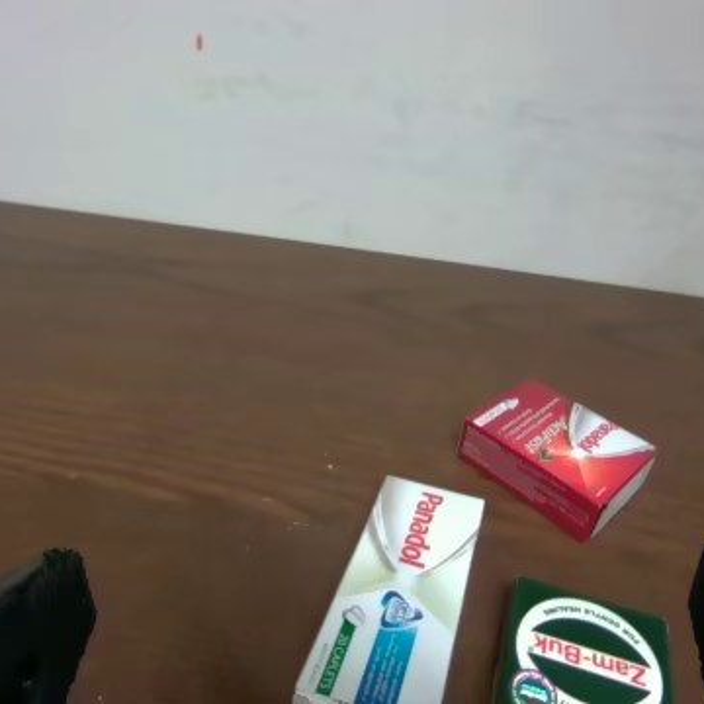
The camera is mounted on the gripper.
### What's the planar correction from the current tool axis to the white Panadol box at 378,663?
Shift 0.1 centimeters to the right and 13.1 centimeters down.

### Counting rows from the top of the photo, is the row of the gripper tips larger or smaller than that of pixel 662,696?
The row number is smaller for the gripper tips.

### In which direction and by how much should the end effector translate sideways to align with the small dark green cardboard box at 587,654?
8.3 centimeters to the right, roughly.

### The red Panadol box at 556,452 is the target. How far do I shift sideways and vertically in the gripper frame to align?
The alignment correction needed for the red Panadol box at 556,452 in the gripper's own frame is 9.7 centimeters to the right and 12.5 centimeters down.

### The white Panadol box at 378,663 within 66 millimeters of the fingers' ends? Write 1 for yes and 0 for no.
0

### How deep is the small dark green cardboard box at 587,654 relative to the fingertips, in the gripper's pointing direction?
Roughly 9.9 centimeters.

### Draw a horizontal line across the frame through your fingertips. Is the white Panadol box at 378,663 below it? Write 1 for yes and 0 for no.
1.

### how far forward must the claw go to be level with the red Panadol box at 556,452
Estimated 21.2 centimeters.

